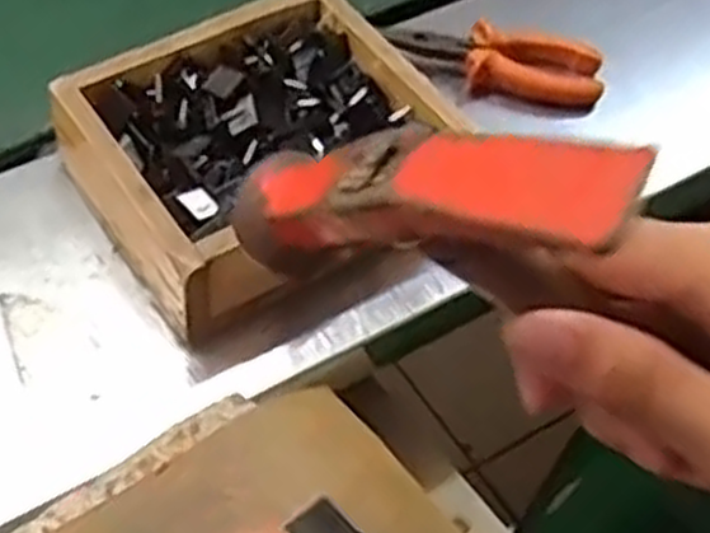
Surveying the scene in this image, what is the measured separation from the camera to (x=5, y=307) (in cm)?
50.0

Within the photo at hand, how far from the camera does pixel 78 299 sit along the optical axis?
508 millimetres

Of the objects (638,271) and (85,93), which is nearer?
(638,271)

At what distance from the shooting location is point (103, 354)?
0.492 meters

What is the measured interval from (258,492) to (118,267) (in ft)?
0.535

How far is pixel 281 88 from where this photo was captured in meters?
0.563

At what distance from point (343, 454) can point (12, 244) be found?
218 millimetres

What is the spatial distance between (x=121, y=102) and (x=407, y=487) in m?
0.251

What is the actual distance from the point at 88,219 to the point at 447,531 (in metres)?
0.256

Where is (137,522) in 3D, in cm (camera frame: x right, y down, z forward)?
(-8.9, 10.4, 40.5)

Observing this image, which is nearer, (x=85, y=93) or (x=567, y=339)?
(x=567, y=339)

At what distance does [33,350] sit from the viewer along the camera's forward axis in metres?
0.488

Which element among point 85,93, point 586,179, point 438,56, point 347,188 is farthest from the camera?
point 438,56

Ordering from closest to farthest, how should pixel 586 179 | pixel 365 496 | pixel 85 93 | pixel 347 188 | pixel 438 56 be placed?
pixel 586 179
pixel 347 188
pixel 365 496
pixel 85 93
pixel 438 56

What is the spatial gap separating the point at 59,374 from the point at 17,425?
0.032m

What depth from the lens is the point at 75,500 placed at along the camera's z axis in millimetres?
411

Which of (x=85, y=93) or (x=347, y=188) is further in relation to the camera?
(x=85, y=93)

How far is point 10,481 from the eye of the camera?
452 millimetres

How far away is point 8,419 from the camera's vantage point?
1.536 ft

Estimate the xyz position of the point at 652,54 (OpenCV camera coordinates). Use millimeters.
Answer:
(218, -158, 765)

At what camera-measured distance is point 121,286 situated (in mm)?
515

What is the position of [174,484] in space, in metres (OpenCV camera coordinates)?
(-0.076, 0.092, 0.419)

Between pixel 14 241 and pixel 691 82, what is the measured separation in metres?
0.505
